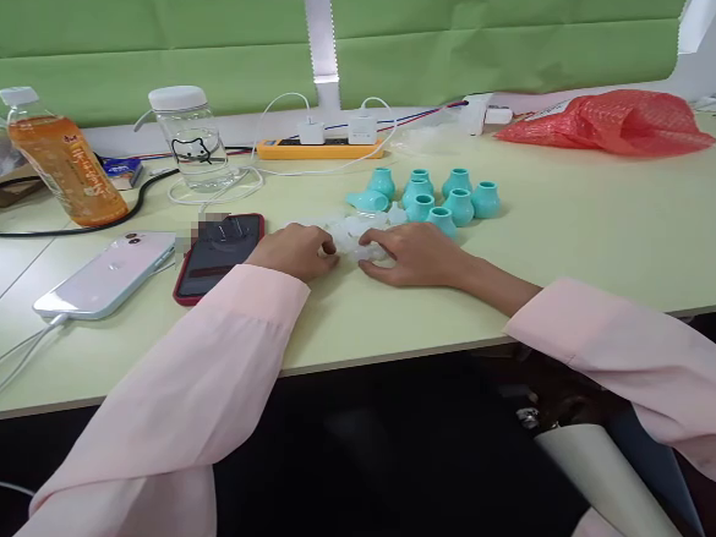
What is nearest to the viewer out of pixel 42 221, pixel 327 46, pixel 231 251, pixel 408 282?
pixel 408 282

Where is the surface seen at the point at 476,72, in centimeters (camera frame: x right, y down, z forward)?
(21.9, -47.5, 64.9)

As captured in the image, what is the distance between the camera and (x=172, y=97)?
427mm

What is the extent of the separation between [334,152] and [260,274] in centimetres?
40.1

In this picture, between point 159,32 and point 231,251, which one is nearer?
point 231,251

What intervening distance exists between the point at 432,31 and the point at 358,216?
474mm

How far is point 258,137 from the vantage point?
62.5 centimetres

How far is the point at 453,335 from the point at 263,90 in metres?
0.612

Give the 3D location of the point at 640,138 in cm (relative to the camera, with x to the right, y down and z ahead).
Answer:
(47.2, -28.6, 62.7)

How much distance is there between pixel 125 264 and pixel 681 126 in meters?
0.792

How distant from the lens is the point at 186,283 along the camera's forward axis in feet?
1.236

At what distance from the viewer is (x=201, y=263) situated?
1.301 feet

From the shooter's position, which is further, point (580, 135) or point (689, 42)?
point (689, 42)

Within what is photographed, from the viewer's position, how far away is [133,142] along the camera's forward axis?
2.232 ft

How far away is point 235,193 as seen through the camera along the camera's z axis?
0.536 metres

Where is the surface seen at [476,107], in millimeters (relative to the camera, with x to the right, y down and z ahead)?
(217, -386, 657)

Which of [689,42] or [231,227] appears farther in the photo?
[689,42]

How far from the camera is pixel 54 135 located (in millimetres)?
376

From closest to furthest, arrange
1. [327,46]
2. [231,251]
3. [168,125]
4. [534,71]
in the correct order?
[231,251] → [168,125] → [327,46] → [534,71]

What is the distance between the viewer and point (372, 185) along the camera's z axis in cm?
47.9

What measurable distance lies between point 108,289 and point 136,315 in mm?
59

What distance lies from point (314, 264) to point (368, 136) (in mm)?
377

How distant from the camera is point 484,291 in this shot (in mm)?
349
